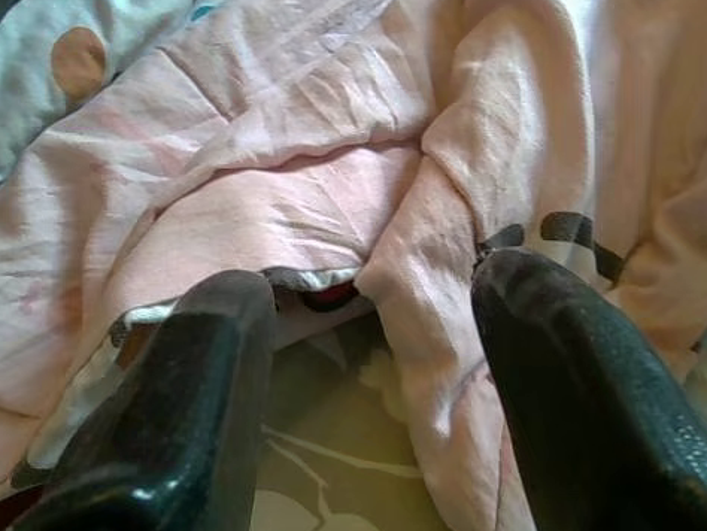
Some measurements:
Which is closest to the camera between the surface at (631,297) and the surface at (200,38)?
The surface at (631,297) is nearer the lens.
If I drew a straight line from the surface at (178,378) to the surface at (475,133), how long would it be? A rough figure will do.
Approximately 185 mm.
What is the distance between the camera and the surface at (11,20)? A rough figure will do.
About 291 mm from the camera.
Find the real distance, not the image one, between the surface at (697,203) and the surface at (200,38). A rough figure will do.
Roughly 246 mm in a straight line.
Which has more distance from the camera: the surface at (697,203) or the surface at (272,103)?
The surface at (272,103), I'd say.
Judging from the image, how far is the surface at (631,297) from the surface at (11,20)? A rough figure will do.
About 306 mm apart.
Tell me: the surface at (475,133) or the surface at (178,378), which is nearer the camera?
The surface at (178,378), by the look of it.
